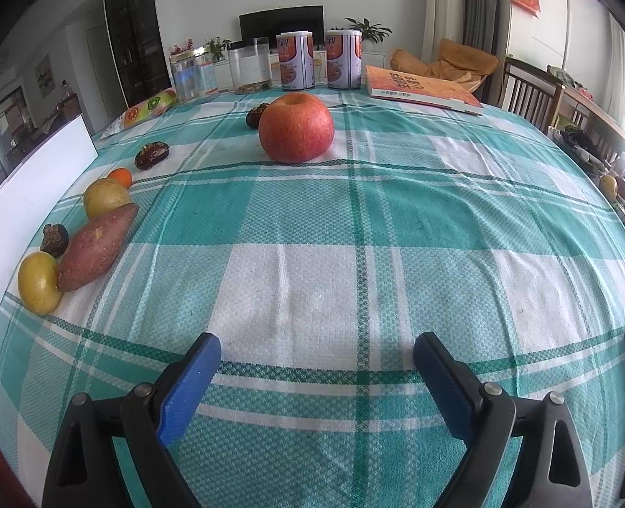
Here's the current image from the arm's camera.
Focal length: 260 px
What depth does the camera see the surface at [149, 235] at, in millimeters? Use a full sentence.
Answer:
Measured from the camera, the surface at [149, 235] is 172 mm away.
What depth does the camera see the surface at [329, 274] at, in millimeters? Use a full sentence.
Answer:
Measured from the camera, the surface at [329, 274] is 142 mm away.
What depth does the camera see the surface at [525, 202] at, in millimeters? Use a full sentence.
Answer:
Measured from the camera, the surface at [525, 202] is 180 mm away.
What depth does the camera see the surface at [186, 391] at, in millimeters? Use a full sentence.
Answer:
Measured from the camera, the surface at [186, 391] is 72 mm away.
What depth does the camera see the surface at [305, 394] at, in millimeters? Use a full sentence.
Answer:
Measured from the camera, the surface at [305, 394] is 100 mm away.
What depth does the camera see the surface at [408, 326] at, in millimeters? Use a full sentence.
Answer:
Measured from the camera, the surface at [408, 326] is 118 mm away.
